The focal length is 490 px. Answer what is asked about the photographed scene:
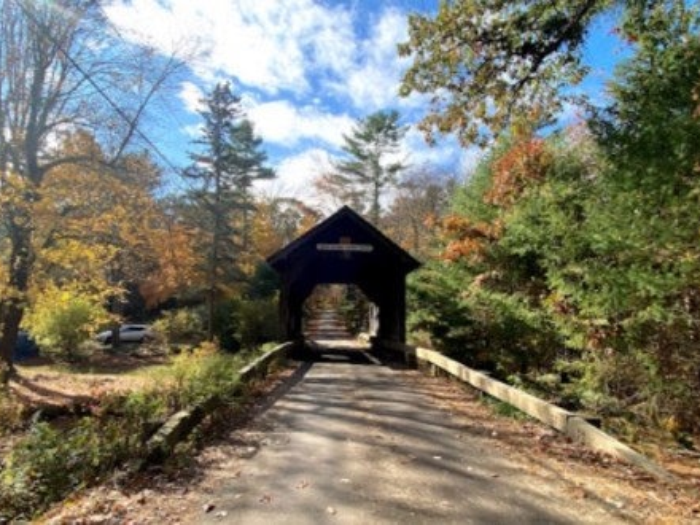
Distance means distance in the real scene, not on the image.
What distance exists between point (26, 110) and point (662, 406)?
1475 centimetres

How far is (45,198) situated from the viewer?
10911mm

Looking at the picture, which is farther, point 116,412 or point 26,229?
point 26,229

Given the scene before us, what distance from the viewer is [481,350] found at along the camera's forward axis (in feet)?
44.4

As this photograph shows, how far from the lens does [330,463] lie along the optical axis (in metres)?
4.45

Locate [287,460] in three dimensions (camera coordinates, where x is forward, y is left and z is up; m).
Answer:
(4.61, 0.59, -1.87)

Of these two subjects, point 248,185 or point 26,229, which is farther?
point 248,185

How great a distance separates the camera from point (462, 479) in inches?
158

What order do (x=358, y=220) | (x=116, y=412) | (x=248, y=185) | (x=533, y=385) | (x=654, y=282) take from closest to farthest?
1. (x=654, y=282)
2. (x=116, y=412)
3. (x=533, y=385)
4. (x=358, y=220)
5. (x=248, y=185)

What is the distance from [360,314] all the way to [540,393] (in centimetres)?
2518

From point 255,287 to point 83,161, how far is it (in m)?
15.0

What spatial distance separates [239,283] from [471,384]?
2034 centimetres

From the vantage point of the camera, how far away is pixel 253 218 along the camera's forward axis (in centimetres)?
3288

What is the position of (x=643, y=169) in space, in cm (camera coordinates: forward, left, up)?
(543, -332, 105)

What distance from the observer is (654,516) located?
3.29m

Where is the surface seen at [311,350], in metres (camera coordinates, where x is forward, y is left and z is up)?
(17.69, 1.40, -3.20)

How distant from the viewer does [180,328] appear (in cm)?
2631

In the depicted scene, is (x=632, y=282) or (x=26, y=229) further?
(x=26, y=229)

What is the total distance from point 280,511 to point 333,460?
1.19m

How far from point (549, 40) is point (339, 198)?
33011 mm

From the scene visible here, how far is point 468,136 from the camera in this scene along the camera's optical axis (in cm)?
748

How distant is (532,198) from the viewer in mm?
10519

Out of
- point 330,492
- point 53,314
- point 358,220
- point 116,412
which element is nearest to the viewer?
point 330,492
